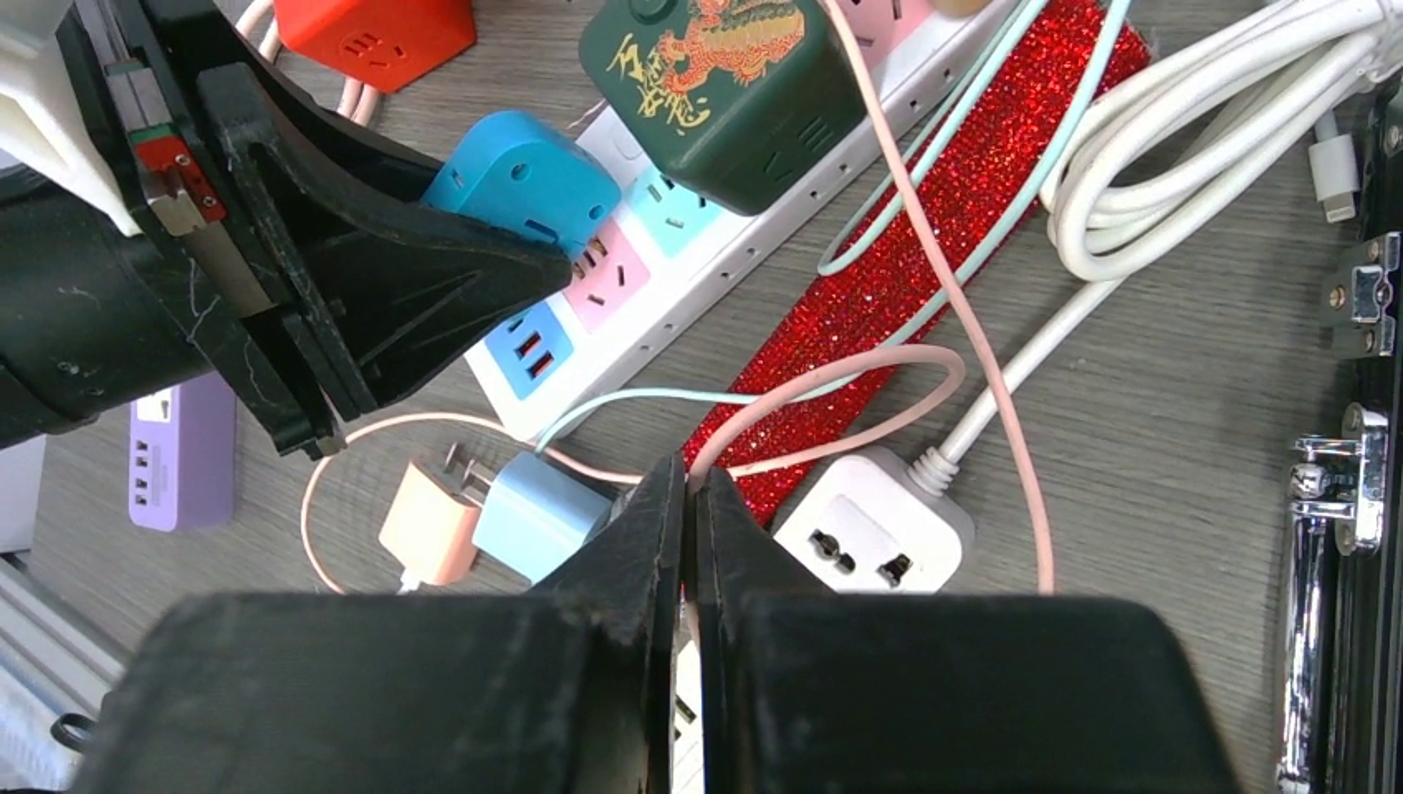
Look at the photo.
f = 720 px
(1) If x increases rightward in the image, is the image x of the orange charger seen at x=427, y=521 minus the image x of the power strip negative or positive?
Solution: Negative.
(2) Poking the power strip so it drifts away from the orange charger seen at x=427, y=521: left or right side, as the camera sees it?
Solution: Left.
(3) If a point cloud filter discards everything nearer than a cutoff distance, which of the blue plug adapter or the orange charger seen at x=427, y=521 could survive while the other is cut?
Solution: The orange charger.
